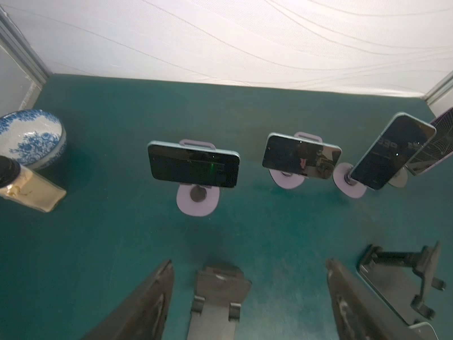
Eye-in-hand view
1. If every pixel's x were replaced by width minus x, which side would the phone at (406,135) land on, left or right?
left
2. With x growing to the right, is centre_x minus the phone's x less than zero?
yes
